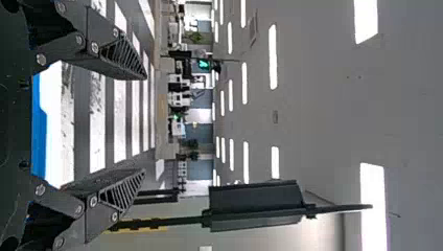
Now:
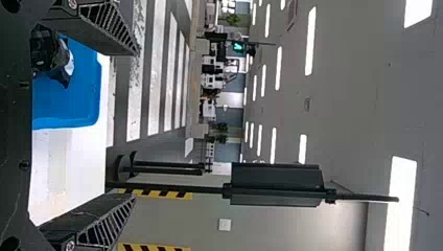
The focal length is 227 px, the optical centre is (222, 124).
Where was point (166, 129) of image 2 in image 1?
[134, 153]
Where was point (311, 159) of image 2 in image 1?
[285, 170]
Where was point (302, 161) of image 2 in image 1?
[276, 173]
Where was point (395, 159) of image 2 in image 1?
[363, 165]
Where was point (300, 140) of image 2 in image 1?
[271, 152]
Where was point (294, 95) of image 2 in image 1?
[262, 109]
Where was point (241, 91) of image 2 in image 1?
[210, 106]
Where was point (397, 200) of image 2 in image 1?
[371, 207]
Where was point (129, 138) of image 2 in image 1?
[92, 169]
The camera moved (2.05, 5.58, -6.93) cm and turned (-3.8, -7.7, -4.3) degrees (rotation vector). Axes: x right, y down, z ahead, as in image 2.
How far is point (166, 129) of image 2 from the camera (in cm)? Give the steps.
Match in image 1: (134, 153)
Lens distortion: small
Corrected for the turn = (134, 153) rotated by (3.8, 7.7, 4.3) degrees = (167, 132)
Parallax in y = 132 - 129 = 3 px, too small to triangulate
Estimated depth: about 410.2 cm
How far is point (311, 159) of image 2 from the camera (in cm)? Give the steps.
Match in image 1: (285, 170)
Lens distortion: small
Corrected for the turn = (285, 170) rotated by (3.8, 7.7, 4.3) degrees = (315, 162)
Parallax in x = 315 - 311 = 4 px, too small to triangulate
Estimated depth: about 394.9 cm
